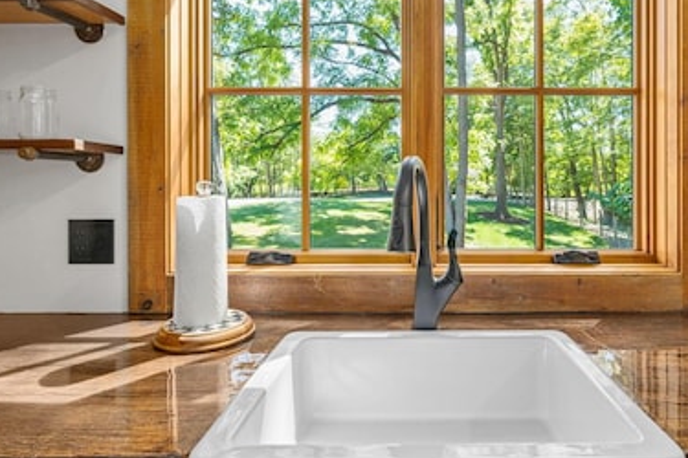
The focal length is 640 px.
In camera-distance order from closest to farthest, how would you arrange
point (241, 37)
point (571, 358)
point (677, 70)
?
point (571, 358) → point (677, 70) → point (241, 37)

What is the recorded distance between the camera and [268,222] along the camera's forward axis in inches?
70.4

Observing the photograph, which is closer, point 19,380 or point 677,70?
point 19,380

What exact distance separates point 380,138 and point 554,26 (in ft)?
1.86

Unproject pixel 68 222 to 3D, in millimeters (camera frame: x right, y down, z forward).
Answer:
(-674, -21, 1670)

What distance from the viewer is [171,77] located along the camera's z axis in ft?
5.34

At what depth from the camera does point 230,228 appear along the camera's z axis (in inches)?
70.7

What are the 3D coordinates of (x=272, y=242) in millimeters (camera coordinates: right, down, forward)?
(-190, 35, 1790)

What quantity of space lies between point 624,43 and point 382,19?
67 centimetres

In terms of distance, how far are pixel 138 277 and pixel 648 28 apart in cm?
148

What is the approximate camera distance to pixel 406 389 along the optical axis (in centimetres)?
133

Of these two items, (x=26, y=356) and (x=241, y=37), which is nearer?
(x=26, y=356)

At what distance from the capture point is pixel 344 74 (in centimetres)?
172

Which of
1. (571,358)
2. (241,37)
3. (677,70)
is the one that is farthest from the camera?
(241,37)

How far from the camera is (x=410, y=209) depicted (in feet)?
4.05

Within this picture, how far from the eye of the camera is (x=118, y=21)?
1.57 metres

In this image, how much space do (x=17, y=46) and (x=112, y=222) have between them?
1.61 ft

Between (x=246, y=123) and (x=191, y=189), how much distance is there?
231 millimetres

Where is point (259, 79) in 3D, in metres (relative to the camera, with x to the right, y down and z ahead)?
(-0.23, -0.41, 1.76)

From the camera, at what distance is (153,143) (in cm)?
162

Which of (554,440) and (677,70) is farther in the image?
(677,70)

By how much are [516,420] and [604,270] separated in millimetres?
506

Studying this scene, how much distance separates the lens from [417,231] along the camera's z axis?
1.49m
